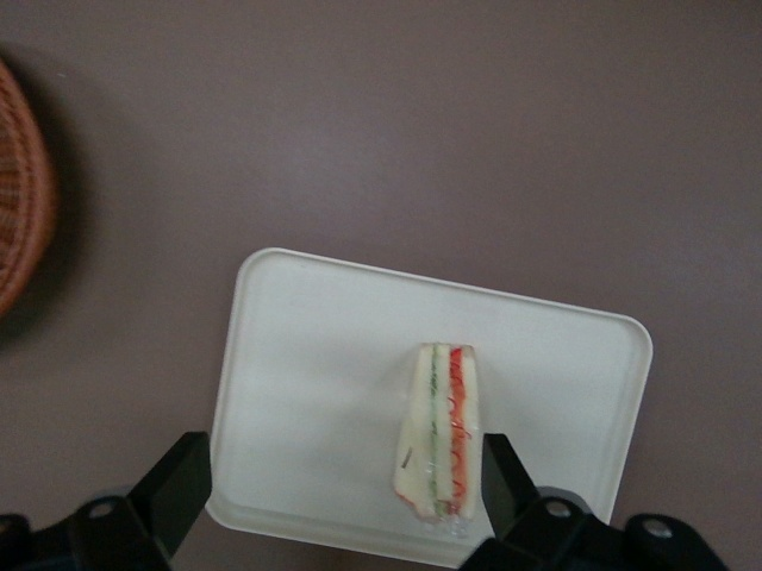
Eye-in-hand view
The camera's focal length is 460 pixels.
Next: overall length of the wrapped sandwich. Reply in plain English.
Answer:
It comes to about 6.2 inches.
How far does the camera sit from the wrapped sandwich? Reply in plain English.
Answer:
Maybe 16.0 inches.
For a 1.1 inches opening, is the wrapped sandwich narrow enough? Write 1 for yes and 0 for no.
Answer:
0
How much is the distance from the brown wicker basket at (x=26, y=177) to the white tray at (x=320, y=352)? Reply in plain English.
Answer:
approx 10.6 inches
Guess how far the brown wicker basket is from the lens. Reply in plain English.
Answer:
Around 13.9 inches.
